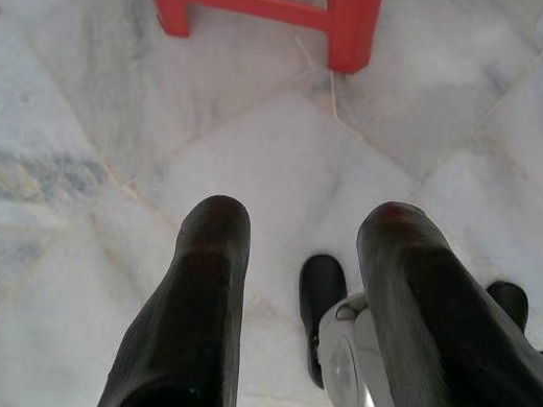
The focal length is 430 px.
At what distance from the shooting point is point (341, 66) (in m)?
0.647

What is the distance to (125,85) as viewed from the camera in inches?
27.06

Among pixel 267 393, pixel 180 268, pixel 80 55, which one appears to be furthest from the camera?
pixel 80 55

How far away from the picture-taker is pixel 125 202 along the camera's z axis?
0.672 m

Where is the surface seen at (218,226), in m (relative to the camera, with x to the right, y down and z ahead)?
(-0.011, 0.005, 0.089)

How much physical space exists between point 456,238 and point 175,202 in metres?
0.436

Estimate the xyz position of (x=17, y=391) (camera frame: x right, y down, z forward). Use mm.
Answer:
(-397, 295, 662)

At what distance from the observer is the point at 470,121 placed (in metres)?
0.660

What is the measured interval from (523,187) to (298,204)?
347mm

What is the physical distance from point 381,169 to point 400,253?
60.0 centimetres

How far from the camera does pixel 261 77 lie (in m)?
0.675

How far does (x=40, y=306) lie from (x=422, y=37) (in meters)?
0.738

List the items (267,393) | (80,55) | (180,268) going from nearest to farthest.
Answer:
(180,268) < (267,393) < (80,55)

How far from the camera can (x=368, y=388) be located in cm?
26.2

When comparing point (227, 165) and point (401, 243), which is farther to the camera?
point (227, 165)

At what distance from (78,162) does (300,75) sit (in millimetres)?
378

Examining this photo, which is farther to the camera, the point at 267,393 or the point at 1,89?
the point at 1,89

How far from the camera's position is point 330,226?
0.653 m

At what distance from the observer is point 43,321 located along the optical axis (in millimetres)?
667

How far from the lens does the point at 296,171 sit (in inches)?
26.07

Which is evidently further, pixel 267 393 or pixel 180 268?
pixel 267 393

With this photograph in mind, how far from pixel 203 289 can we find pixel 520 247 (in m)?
0.697

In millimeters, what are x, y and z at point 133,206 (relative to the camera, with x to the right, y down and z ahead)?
(-217, 5, 671)
